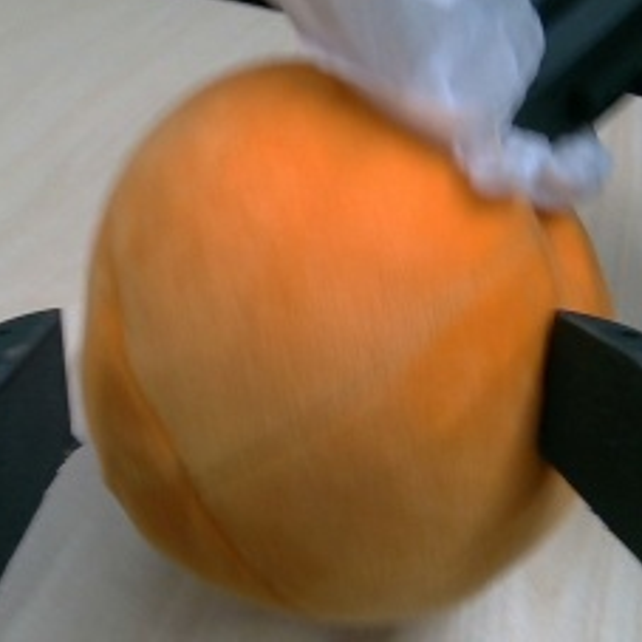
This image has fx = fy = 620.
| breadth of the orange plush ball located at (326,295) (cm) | 9 |
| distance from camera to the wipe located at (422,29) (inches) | 4 |
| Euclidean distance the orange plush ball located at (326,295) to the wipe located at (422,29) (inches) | 2 |
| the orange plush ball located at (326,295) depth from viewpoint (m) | 0.09 |
